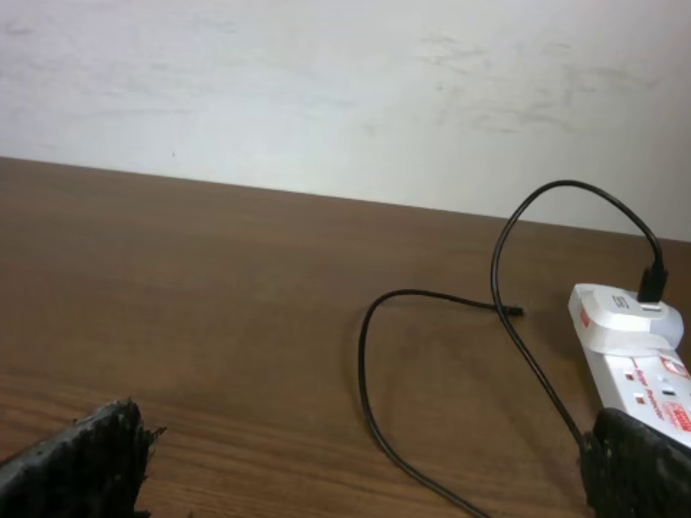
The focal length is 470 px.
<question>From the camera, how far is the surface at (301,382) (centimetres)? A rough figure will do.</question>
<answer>34 centimetres</answer>
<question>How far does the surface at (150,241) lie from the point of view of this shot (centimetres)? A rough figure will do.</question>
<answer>51 centimetres</answer>
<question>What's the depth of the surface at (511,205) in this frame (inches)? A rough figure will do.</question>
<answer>23 inches</answer>
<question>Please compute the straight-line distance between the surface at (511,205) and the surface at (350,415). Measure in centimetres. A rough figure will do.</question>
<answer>39 centimetres</answer>
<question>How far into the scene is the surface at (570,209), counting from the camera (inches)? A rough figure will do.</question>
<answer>23 inches</answer>
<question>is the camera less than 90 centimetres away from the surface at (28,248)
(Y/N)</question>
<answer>Y</answer>
